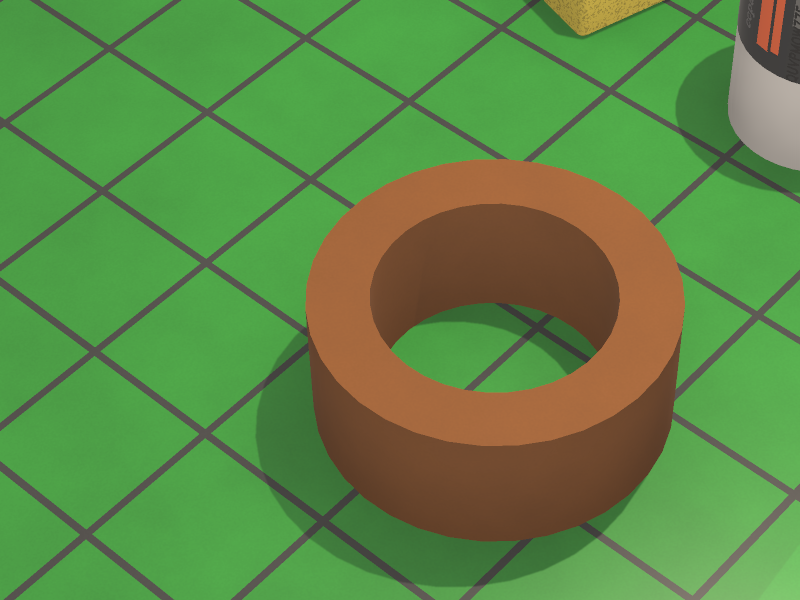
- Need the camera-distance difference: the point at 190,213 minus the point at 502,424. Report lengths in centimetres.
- 12.3 cm
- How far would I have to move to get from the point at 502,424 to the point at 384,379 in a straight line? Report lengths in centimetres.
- 3.8 cm
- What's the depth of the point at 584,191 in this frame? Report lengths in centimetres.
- 71.0 cm
